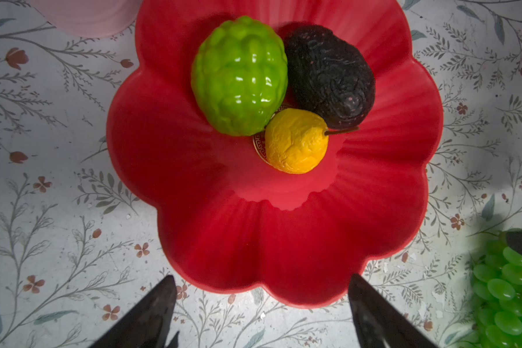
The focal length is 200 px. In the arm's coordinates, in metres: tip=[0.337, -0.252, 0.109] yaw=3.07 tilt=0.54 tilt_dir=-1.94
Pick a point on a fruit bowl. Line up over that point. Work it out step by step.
Fruit bowl: pixel (256, 226)
Going straight down, the gripper lands at: (244, 244)
Offset right in the image ~ 0.011 m
Offset up in the image ~ 0.011 m
Image right, in the arm's axes = (cos(yaw), sin(yaw)) = (cos(3.07), sin(3.07)) = (-0.997, 0.072)
Image up, in the arm's axes = (-sin(yaw), cos(yaw)) = (-0.072, -0.997)
Move = offset right * image right + offset up * image up = 0.011 * (-0.997, 0.072) + 0.011 * (-0.072, -0.997) = (-0.012, -0.010) m
Goal = tip + move = (0.337, -0.252) + (-0.012, -0.010) = (0.325, -0.262) m
Distance to move = sqrt((-0.012)**2 + (-0.010)**2) = 0.016 m
Lined up before moving (within 0.02 m)? 0.016 < 0.02, so yes
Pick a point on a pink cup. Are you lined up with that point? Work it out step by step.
Pink cup: pixel (88, 18)
Going straight down, the gripper lands at: (244, 244)
Offset right in the image ~ -0.120 m
Offset up in the image ~ 0.166 m
Image right, in the arm's axes = (cos(yaw), sin(yaw)) = (cos(3.07), sin(3.07)) = (-0.997, 0.072)
Image up, in the arm's axes = (-sin(yaw), cos(yaw)) = (-0.072, -0.997)
Move = offset right * image right + offset up * image up = -0.120 * (-0.997, 0.072) + 0.166 * (-0.072, -0.997) = (0.108, -0.174) m
Goal = tip + move = (0.337, -0.252) + (0.108, -0.174) = (0.445, -0.426) m
Distance to move = sqrt(0.108**2 + (-0.174)**2) = 0.205 m
Lined up (within 0.02 m)? 0.205 >= 0.02, so no
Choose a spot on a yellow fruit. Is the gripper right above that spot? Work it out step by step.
Yellow fruit: pixel (296, 140)
Going straight down, the gripper lands at: (244, 244)
Offset right in the image ~ 0.035 m
Offset up in the image ~ 0.075 m
Image right, in the arm's axes = (cos(yaw), sin(yaw)) = (cos(3.07), sin(3.07)) = (-0.997, 0.072)
Image up, in the arm's axes = (-sin(yaw), cos(yaw)) = (-0.072, -0.997)
Move = offset right * image right + offset up * image up = 0.035 * (-0.997, 0.072) + 0.075 * (-0.072, -0.997) = (-0.040, -0.072) m
Goal = tip + move = (0.337, -0.252) + (-0.040, -0.072) = (0.297, -0.324) m
Distance to move = sqrt((-0.040)**2 + (-0.072)**2) = 0.082 m
Lined up (within 0.02 m)? 0.082 >= 0.02, so no
